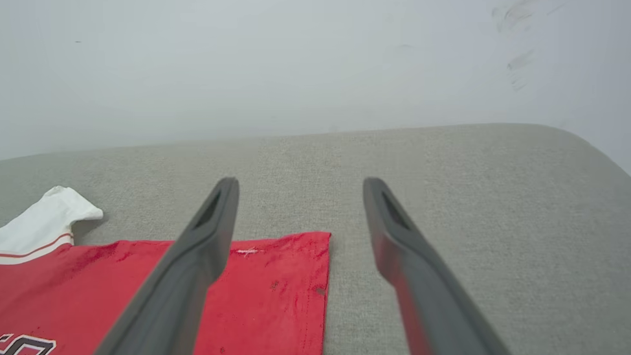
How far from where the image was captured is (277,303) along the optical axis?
0.255 metres

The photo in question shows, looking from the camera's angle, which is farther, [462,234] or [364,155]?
[364,155]

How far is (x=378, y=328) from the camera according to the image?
0.781ft

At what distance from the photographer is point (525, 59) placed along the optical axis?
58.9cm

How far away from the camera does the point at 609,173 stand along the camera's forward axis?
365mm

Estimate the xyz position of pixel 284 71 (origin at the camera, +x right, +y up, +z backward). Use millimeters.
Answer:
(-63, 215, -631)

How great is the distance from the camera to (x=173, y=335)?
0.196 ft

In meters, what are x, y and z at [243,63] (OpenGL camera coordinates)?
(-0.146, 0.232, -0.626)

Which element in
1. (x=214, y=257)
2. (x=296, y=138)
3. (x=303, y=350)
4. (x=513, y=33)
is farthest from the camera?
(x=513, y=33)

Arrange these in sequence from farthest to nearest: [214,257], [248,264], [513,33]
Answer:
[513,33]
[248,264]
[214,257]

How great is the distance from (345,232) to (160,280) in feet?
0.833

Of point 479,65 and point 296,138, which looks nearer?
point 296,138

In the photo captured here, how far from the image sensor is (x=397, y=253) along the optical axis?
0.080 meters

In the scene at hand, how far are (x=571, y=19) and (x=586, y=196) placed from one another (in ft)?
1.304

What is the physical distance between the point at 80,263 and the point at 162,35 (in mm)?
482

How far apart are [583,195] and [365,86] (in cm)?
40.9

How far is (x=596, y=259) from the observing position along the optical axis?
10.65 inches

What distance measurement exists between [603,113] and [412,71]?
400 millimetres

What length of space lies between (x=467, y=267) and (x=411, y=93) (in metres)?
0.450

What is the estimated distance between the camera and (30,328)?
0.257 metres

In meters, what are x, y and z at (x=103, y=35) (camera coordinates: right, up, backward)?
(-0.434, 0.292, -0.607)

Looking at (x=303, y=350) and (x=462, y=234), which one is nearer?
(x=303, y=350)

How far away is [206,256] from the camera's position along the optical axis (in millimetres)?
78
